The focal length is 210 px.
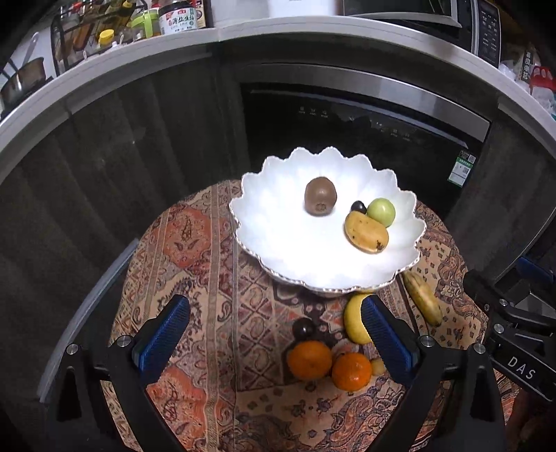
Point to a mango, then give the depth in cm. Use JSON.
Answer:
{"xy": [366, 232], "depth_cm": 28.6}

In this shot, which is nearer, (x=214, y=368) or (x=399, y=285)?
(x=214, y=368)

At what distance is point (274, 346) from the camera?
9.24 inches

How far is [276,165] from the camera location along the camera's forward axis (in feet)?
1.20

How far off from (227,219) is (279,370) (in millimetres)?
257

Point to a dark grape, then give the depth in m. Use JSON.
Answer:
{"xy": [358, 207], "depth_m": 0.330}

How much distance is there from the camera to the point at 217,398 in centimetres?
19.0

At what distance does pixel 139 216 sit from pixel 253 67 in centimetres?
44.2

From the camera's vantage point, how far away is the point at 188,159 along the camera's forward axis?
1.565ft

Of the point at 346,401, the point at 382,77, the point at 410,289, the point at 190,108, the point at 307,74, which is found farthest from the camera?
the point at 190,108

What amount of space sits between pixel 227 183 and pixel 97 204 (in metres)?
0.28

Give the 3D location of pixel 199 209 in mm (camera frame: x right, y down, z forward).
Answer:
(-145, -52, 391)

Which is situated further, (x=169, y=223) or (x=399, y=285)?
(x=169, y=223)

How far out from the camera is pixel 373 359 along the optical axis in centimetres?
20.8

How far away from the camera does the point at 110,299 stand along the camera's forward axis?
37.9cm

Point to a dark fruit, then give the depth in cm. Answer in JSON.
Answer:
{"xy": [303, 328], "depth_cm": 22.9}

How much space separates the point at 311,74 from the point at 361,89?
11.2 cm

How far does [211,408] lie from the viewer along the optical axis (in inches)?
7.12

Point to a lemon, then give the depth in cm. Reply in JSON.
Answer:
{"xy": [353, 322], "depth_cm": 21.1}

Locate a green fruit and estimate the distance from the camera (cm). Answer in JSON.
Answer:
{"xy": [381, 212], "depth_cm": 29.9}

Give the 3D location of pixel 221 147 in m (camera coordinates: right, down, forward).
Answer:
(-0.154, -0.255, 0.568)

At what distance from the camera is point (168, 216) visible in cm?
38.4

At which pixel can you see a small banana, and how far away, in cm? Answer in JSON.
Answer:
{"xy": [423, 297], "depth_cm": 23.2}
